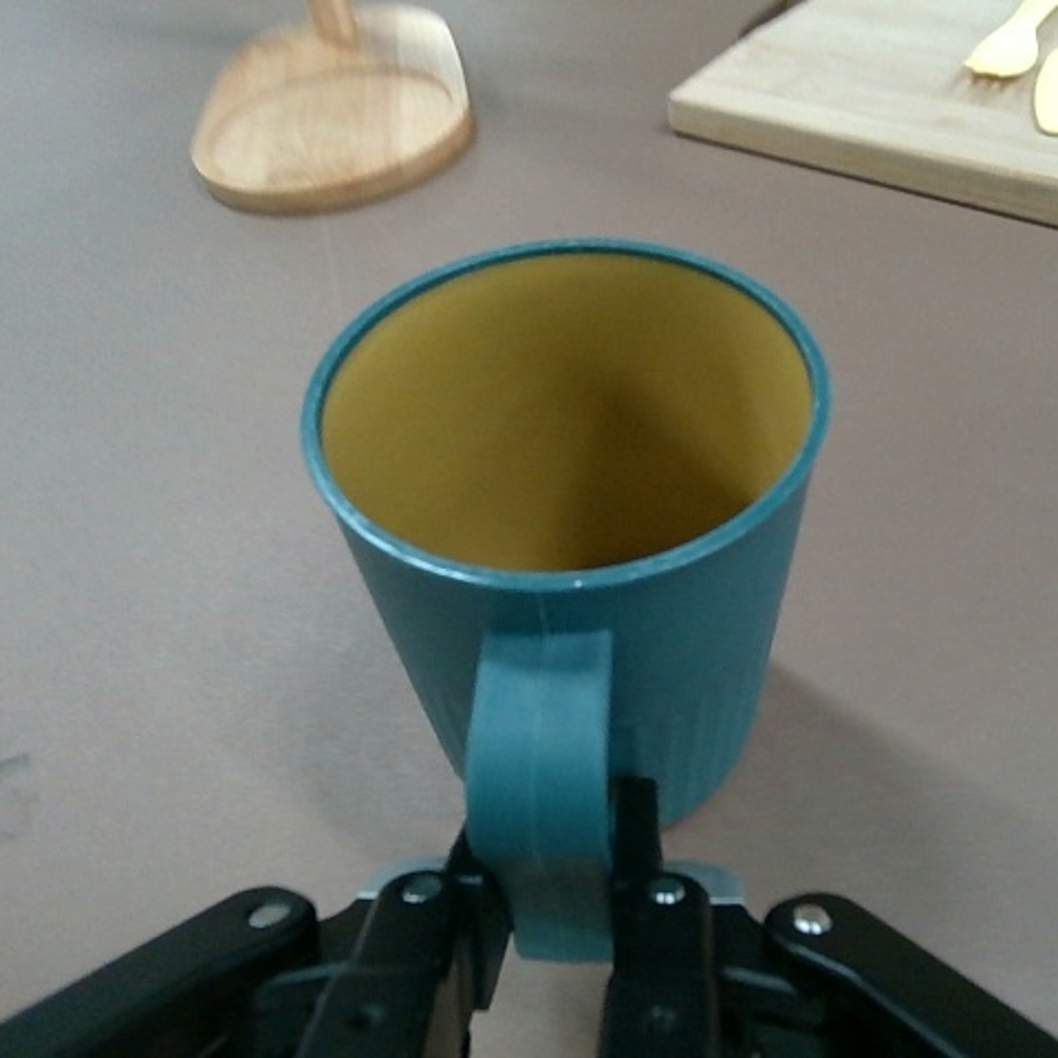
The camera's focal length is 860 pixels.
Do you know how wide the handle is? Roughly is fine.
Answer: 18 mm
The handle — depth? Roughly is fine.
Answer: 106 mm
